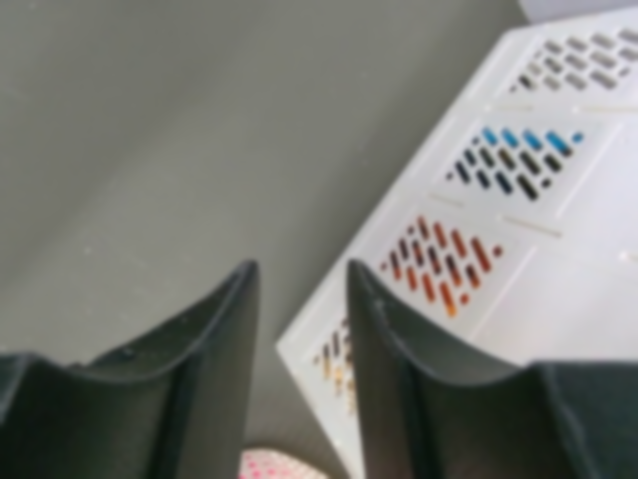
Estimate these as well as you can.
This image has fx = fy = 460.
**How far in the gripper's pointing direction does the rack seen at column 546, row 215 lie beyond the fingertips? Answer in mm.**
72 millimeters.

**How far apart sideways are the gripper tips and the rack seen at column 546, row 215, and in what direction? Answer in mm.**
Right 129 millimeters.

